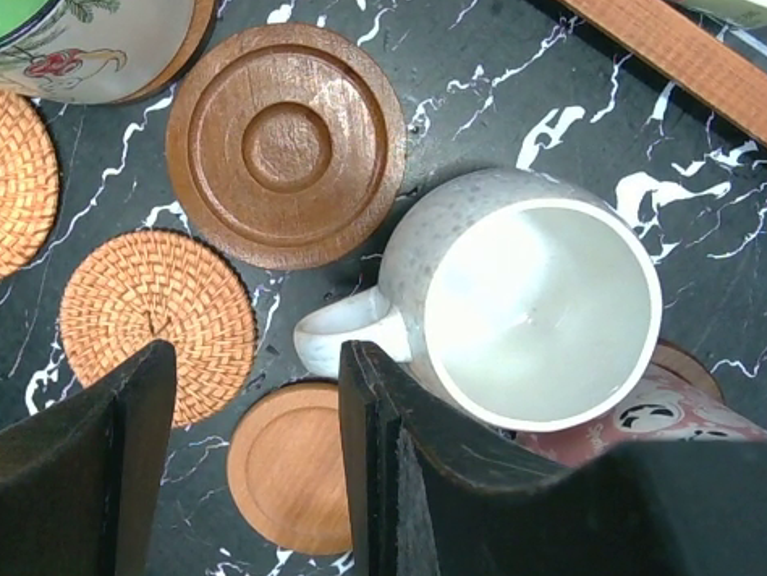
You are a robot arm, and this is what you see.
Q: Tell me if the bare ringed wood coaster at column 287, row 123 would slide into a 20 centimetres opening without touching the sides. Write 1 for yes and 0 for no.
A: 1
